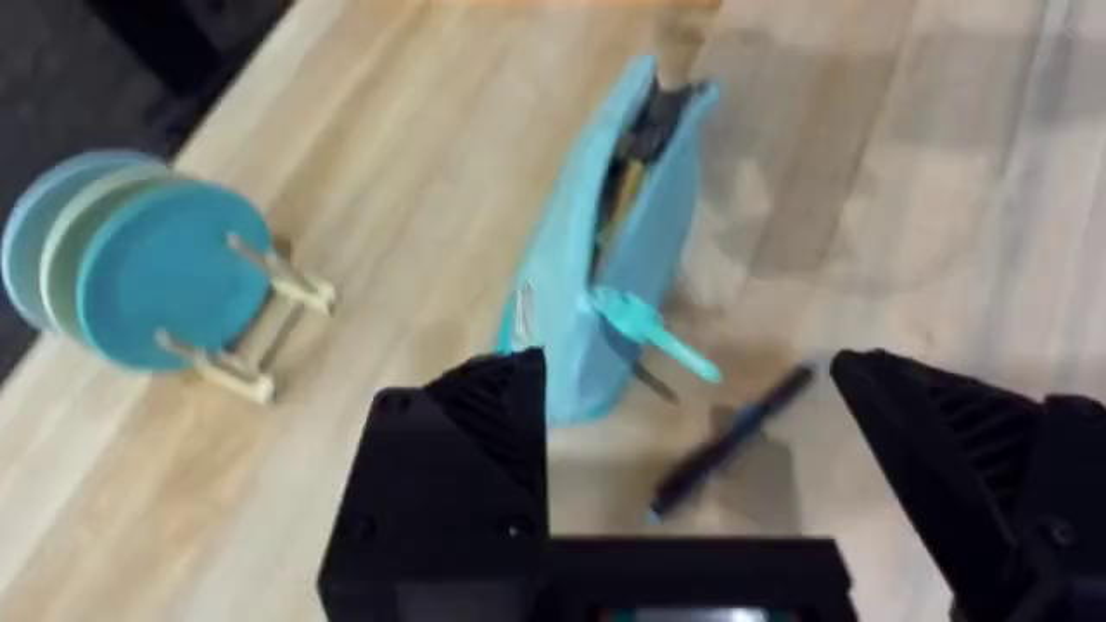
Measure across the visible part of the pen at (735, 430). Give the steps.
Physical span ≈ 13.1 cm
Edges: (648, 513), (805, 365)
Apparent span = √((805 − 648)² + (513 − 365)²) = 216 px
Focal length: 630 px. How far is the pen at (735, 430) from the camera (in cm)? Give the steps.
Depth = focal length × physical span ÷ apparent span = 630 × 13.1 ÷ 216 = 38.2 cm
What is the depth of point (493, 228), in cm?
43.0
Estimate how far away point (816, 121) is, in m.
0.45
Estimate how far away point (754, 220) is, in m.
0.42
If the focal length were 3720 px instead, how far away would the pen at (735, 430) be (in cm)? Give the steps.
Depth = focal length × physical span ÷ apparent span = 3720 × 13.1 ÷ 216 = 225.6 cm
